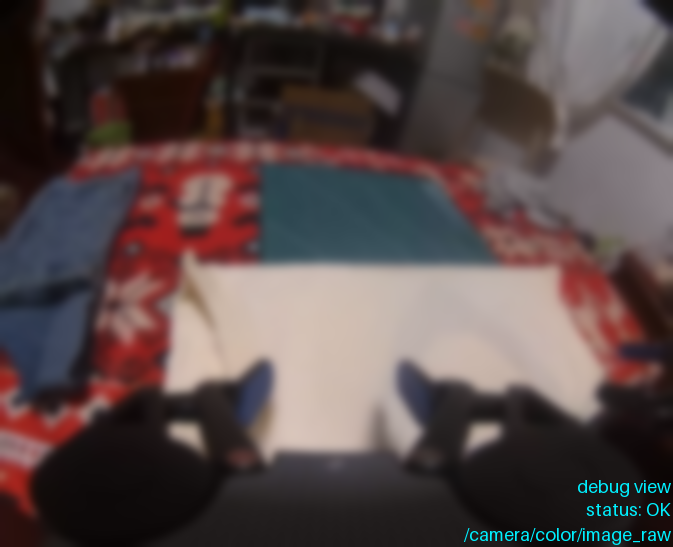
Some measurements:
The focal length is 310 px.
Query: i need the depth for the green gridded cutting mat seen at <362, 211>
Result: 15.4 inches
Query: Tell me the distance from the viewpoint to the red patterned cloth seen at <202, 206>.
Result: 13.3 inches
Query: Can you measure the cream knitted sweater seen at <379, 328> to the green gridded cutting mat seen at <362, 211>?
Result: 7.8 inches
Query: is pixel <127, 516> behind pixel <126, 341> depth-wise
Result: no
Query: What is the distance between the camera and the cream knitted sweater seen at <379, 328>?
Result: 9.7 inches
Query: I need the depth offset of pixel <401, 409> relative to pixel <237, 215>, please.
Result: -5.4 inches
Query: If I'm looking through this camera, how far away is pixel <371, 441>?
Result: 7.3 inches
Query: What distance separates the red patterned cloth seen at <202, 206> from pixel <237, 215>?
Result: 1.9 inches
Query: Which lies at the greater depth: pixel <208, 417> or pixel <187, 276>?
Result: pixel <187, 276>
